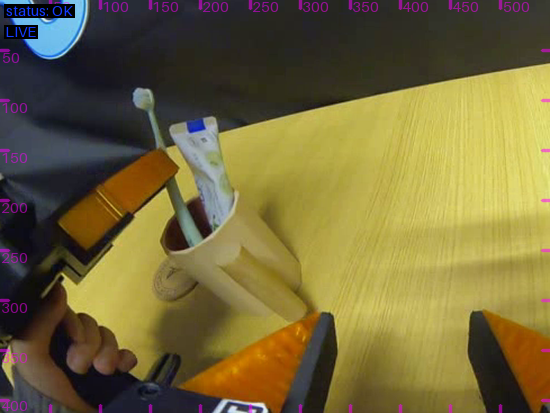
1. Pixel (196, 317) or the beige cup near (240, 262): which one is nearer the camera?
The beige cup near (240, 262)
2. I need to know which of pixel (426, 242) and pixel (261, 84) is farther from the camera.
Pixel (261, 84)
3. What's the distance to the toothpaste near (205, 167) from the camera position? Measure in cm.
Approximately 24.2 cm
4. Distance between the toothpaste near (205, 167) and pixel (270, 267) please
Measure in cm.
Approximately 8.9 cm
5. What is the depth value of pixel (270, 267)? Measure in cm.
Approximately 25.6 cm
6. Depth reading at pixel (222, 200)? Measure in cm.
Approximately 24.8 cm
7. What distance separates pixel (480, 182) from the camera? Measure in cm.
Approximately 24.3 cm
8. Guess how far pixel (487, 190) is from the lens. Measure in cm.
Approximately 23.4 cm
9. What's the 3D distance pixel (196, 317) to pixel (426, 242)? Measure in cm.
Approximately 22.0 cm
